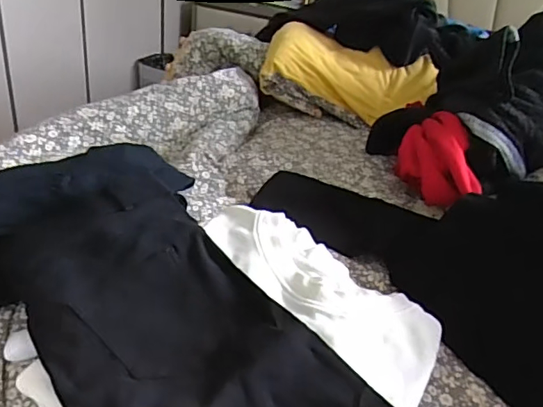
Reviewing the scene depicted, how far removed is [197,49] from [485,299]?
2.371 ft

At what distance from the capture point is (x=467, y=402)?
0.459 metres

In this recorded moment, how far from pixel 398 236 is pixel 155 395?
40.1 cm

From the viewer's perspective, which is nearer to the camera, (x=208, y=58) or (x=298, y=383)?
(x=298, y=383)

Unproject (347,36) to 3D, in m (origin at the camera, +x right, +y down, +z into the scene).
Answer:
(0.166, -0.362, 1.104)

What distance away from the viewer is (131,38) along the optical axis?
2055 mm

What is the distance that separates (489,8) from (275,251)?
197.2cm

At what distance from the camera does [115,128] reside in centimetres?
80.2

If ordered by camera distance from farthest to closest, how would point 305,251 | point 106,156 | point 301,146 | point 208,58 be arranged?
point 208,58
point 301,146
point 106,156
point 305,251

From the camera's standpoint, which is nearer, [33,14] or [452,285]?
[452,285]

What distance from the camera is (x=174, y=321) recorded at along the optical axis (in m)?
0.446

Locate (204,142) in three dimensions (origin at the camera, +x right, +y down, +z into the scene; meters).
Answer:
(-0.102, -0.093, 0.772)

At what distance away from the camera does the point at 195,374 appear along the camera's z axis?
0.408 metres

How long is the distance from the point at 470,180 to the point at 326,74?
41.0cm

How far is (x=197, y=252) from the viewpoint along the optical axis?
1.615ft

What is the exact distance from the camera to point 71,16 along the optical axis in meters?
1.660

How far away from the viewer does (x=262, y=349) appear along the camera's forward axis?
1.366 feet

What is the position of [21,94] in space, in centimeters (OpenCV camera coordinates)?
(-78.2, -34.2, 159.3)

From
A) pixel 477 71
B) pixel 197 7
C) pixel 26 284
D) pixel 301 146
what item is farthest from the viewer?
pixel 197 7

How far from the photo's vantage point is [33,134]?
2.446 feet

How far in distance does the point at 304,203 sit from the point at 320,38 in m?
0.461

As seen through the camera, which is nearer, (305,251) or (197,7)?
(305,251)

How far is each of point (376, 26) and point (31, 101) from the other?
1.147 meters
